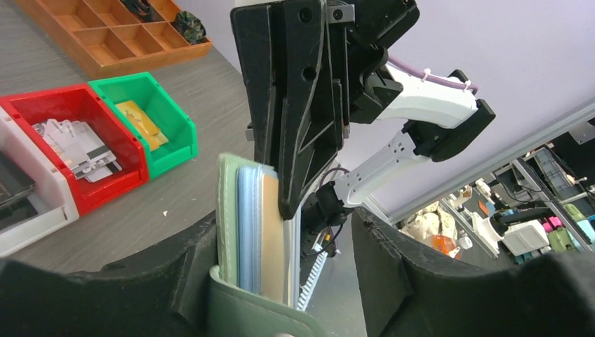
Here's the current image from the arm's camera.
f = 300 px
Q1. quick check: the white bin at pixel (50, 198) left or right of the tool tip
A1. left

Q2. Still short of the white bin at pixel (50, 198) after the jaws advance 0.3 meters straight ahead? Return a boolean.
A2. false

